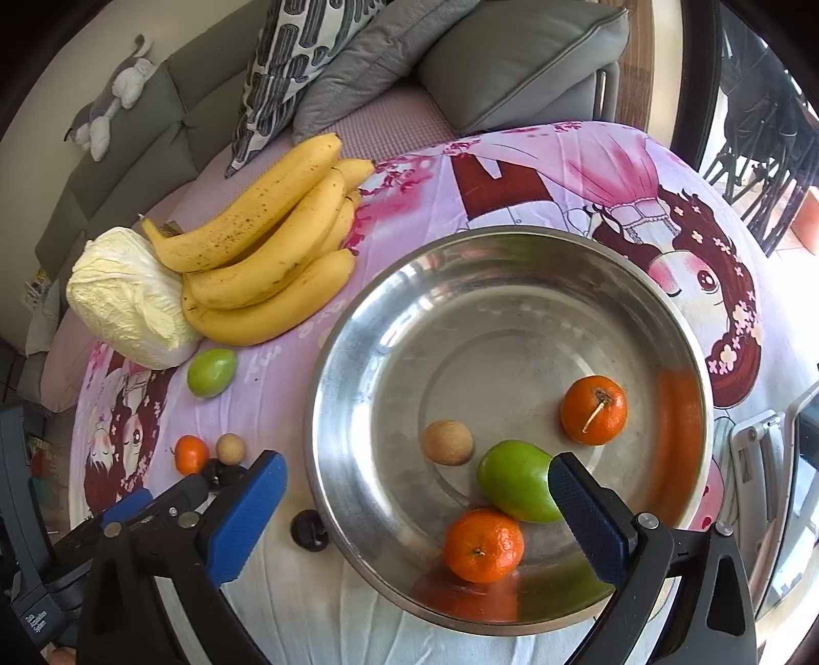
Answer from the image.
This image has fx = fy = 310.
**Question:** Teleop here, how wide is the small brown fruit seen at [448, 444] so I can set the jaws?
**Answer:** 1.1 inches, roughly.

**Question:** Distance of the green fruit seen at [513, 472] from the lens?
**Answer:** 5.4 inches, roughly.

**Question:** Give the depth of the small brown fruit seen at [448, 444] relative to the camera.
**Answer:** I'd say 6.3 inches.

**Question:** Please report the distance between the lens and the steel bowl.
**Answer:** About 7.9 inches from the camera.

